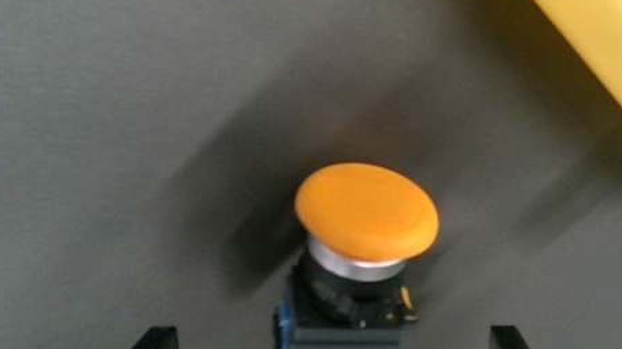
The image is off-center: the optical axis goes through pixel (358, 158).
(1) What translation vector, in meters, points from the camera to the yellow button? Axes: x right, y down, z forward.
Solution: (0.001, 0.014, 0.139)
